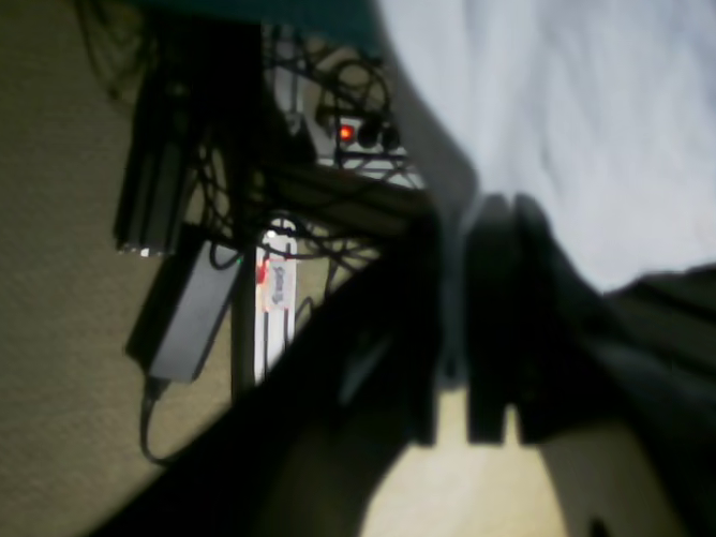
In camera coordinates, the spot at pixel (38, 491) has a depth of 33.7 inches.
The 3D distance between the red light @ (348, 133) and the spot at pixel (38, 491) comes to 25.1 inches.
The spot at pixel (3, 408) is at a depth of 32.4 inches.
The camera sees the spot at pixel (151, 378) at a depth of 34.6 inches.
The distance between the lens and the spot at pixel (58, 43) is 30.6 inches.
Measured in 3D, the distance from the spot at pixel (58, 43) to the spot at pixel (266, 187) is 11.2 inches.
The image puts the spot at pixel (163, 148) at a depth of 30.8 inches.
